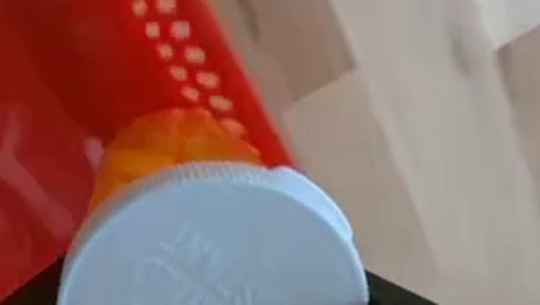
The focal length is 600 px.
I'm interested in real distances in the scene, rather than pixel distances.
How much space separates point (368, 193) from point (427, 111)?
0.034 metres

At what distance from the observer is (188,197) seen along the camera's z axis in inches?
3.03

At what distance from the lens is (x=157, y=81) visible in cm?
16.8

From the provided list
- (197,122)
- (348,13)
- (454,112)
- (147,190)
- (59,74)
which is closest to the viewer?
(147,190)

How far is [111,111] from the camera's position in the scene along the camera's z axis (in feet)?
0.589

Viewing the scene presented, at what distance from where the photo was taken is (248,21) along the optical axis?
189mm

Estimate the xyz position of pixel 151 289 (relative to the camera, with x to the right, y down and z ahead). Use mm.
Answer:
(-16, 19, 79)

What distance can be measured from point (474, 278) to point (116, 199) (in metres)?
0.200

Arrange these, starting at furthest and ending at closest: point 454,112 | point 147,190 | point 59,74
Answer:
point 454,112 → point 59,74 → point 147,190

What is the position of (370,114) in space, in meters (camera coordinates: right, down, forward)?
(0.032, -0.012, 0.212)

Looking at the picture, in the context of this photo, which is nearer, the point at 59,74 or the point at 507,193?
the point at 59,74

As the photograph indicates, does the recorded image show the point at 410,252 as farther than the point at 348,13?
Yes

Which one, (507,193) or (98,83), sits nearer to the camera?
(98,83)

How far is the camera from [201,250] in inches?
3.11

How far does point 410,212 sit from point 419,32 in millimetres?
64

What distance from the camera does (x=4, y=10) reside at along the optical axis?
0.162 metres

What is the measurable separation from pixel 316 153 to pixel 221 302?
132 mm

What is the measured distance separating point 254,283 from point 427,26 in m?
0.150

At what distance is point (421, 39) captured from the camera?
0.210 metres

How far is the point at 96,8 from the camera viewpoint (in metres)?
0.169

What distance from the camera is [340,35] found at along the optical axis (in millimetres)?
200

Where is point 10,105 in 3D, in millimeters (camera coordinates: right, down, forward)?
(-78, -14, 170)
